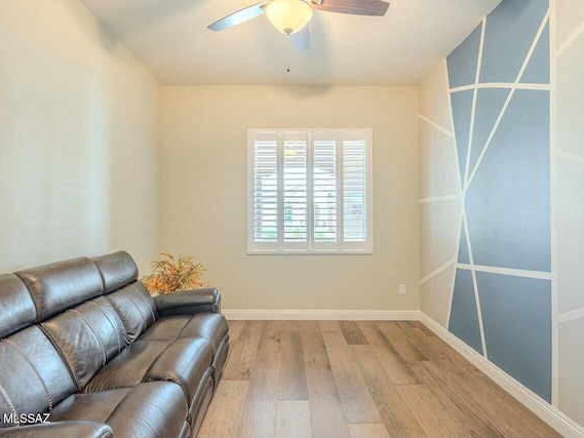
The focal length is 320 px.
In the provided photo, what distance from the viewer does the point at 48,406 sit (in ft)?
4.68

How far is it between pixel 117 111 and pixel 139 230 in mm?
1267

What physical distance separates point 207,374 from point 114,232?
5.88 ft

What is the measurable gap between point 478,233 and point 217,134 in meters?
3.23

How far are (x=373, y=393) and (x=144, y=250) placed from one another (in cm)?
282

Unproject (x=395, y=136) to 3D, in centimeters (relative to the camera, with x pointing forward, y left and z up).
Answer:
(419, -137, 109)

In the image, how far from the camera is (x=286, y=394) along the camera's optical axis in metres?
2.40

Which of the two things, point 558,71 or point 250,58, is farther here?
point 250,58

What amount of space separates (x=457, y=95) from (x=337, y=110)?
1.44 metres

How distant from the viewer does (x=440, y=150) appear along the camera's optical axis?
3.59 meters

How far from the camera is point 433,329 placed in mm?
3726

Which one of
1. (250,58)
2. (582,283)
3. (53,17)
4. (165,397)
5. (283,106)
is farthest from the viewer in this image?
(283,106)

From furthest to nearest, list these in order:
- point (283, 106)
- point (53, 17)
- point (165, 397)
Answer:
point (283, 106) > point (53, 17) > point (165, 397)

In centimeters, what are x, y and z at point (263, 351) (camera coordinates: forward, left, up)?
(317, 29, -133)

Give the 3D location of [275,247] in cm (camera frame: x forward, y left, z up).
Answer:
(416, 22, -38)

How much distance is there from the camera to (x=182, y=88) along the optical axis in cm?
417

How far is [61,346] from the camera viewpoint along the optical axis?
1650mm

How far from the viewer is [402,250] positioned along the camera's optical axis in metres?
4.18

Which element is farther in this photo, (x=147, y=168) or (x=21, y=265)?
(x=147, y=168)

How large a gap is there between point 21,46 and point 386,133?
3.68m

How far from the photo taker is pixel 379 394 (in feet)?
7.87

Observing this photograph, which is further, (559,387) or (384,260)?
(384,260)

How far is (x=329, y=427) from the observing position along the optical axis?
2.03 m
